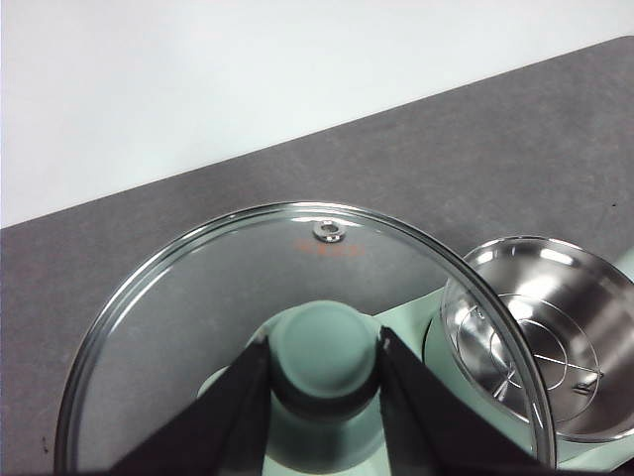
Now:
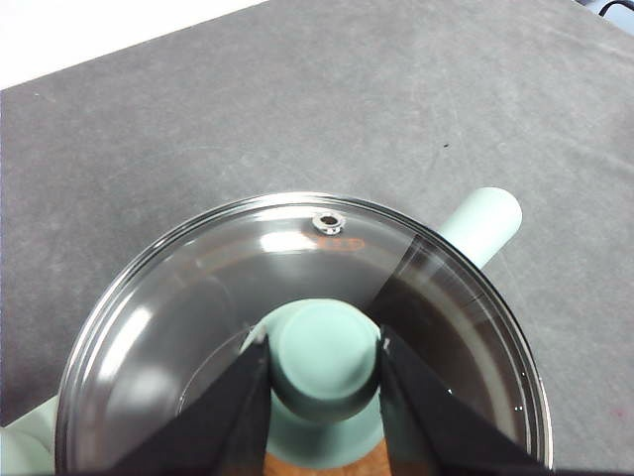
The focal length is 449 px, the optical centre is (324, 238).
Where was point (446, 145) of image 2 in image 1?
[614, 204]
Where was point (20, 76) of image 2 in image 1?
[318, 127]
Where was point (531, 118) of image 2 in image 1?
out of view
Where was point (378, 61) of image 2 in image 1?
[562, 135]
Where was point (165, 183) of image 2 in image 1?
[410, 206]
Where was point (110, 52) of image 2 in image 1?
[370, 114]
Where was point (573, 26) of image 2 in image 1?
out of view
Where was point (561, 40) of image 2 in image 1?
out of view
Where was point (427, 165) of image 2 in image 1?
[598, 217]
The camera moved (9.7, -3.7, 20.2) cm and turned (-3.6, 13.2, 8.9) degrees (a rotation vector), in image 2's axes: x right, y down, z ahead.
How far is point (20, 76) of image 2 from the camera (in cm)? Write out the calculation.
Match in image 1: (318, 127)
Lens distortion: small
With the camera's turn undone = (318, 127) rotated by (3.6, -13.2, -8.9) degrees = (191, 103)
Shift in x = 191 - 20 = 171 px
Pixels from centre = 191 - 324 = -133 px
Depth = (focal length · move right - pixels from centre · move ahead) / shift = (449 · 9.7 - (-133) · 20.2) / 171 = (4355.3 - (-2686.6)) / 171 = 7041.9 / 171 = 41.2 cm
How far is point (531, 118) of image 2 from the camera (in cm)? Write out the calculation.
Match in image 1: out of view, so can't triangulate
Depth by eye ≈ 47.2 cm
